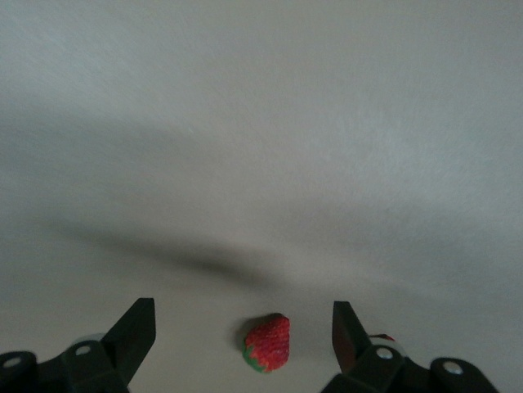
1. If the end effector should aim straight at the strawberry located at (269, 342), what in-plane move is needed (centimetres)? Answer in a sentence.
Along its own axes, the gripper should go toward the strawberry located at (269, 342) by 1.4 cm to the right and 3.7 cm down.
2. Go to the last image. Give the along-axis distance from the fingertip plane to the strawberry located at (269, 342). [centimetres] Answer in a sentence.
In the gripper's forward direction, the gap from the tips to the strawberry located at (269, 342) measures 4.3 cm.
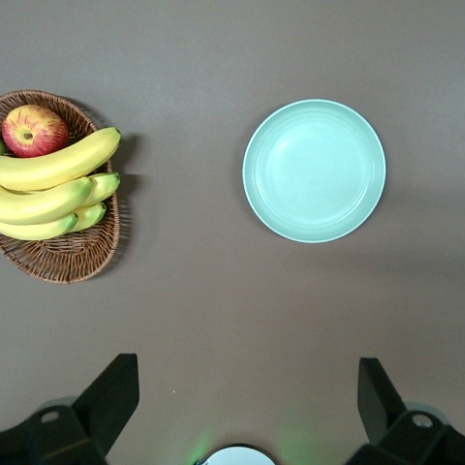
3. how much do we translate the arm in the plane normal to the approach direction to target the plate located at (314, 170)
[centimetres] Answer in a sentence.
Along its own axes, the gripper should go toward the plate located at (314, 170) by 7.1 cm to the right and 12.4 cm up.
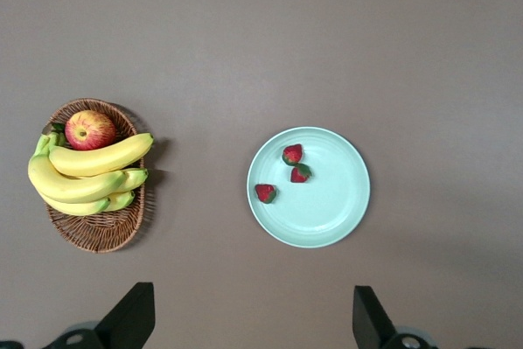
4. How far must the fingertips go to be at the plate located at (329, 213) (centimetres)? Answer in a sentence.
The gap from the gripper tips to the plate located at (329, 213) is around 42.1 cm.
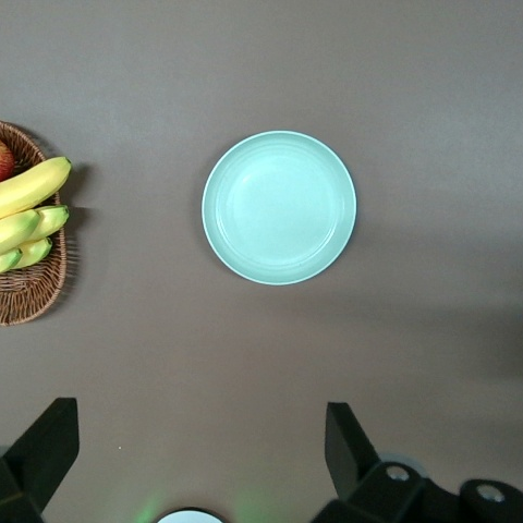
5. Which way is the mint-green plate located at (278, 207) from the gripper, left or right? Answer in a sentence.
To bring the tool in line with the mint-green plate located at (278, 207), nudge it right.
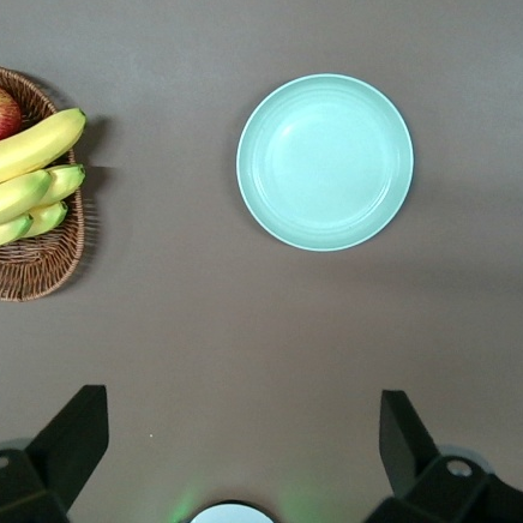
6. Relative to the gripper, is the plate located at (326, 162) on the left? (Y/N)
N
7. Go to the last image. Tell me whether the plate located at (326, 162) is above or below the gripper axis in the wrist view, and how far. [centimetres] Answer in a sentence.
To bring the jaws onto the plate located at (326, 162) vertically in the wrist view, the gripper should travel 12.0 cm up.
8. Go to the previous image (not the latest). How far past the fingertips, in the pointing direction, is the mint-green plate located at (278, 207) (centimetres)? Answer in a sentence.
Projected onto the approach axis, the distance from the fingertips to the mint-green plate located at (278, 207) comes to 41.6 cm.
